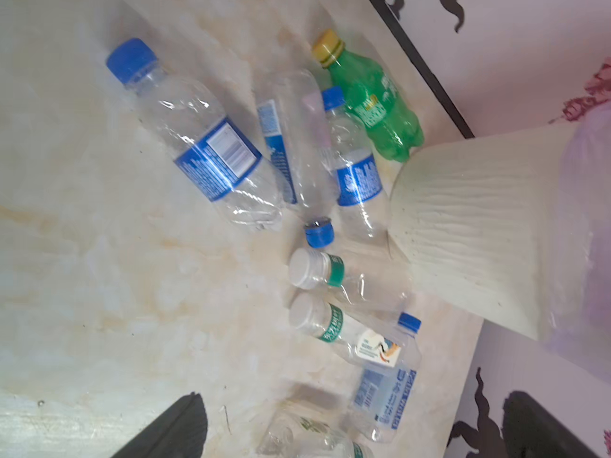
* **estimated depth of the spot at pixel 502,45:** 16.1 inches
* **the spot at pixel 413,58/the spot at pixel 212,440 farther from lens:** the spot at pixel 413,58
* **camera depth of the spot at pixel 322,270:** 13.2 inches
* **the spot at pixel 356,4 camera depth:** 14.8 inches
